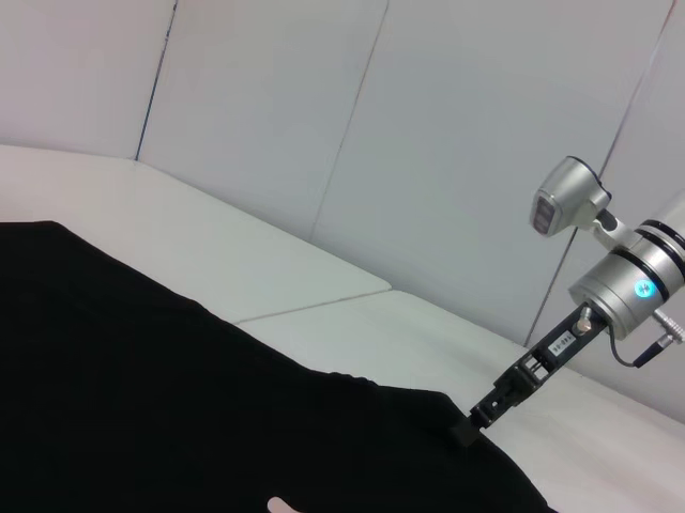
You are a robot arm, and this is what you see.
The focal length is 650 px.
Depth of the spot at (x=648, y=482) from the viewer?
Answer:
About 58.8 cm.
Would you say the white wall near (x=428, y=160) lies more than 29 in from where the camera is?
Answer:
Yes.
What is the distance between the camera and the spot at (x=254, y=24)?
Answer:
Roughly 102.6 cm.
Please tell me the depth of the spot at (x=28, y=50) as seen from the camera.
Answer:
Depth: 91.0 cm.
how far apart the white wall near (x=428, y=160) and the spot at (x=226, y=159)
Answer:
Straight line: 34.9 cm.
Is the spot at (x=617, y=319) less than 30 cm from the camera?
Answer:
No.
